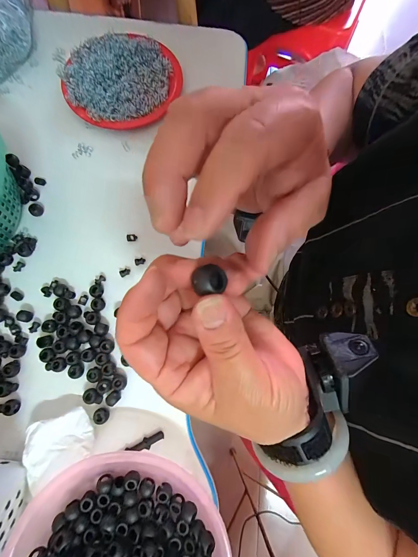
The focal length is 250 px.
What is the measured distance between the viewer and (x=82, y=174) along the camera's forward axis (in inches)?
12.88

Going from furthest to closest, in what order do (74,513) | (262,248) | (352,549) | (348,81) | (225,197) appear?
(348,81) → (74,513) → (352,549) → (262,248) → (225,197)

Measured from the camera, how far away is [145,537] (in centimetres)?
22.8

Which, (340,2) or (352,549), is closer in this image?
(352,549)

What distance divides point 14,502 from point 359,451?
30.0 centimetres

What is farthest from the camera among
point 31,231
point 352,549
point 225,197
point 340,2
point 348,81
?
point 340,2

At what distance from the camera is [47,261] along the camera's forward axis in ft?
0.987

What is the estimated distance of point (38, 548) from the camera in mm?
222

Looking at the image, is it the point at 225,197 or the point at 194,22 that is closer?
the point at 225,197

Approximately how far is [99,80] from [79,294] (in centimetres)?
29.8

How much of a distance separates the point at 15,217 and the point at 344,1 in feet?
3.015

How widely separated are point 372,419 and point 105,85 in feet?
1.593

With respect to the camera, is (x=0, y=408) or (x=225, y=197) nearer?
(x=225, y=197)

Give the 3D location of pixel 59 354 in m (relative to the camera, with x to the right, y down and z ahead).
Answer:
(-0.165, 0.084, 0.272)

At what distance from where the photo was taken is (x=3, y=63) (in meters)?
0.337

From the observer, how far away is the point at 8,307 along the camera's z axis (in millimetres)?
280

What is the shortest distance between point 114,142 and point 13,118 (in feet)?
0.472

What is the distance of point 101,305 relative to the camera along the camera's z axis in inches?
11.27

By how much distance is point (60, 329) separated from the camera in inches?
10.74

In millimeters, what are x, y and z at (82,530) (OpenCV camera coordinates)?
(-117, 234, 229)

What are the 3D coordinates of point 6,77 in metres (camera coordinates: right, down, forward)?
(-0.286, -0.283, 0.349)

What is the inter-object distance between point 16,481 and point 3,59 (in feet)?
1.657

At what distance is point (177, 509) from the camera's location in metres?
0.238
